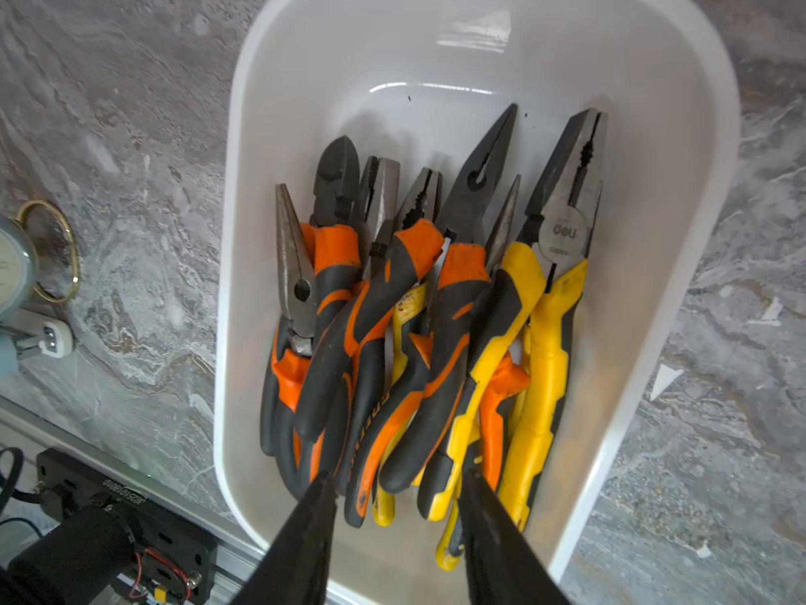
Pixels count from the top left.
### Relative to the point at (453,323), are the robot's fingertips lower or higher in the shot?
Lower.

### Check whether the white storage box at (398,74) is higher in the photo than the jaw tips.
Yes.

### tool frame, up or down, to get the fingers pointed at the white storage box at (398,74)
Up.

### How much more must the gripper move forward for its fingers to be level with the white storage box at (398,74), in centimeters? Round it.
About 13 cm.

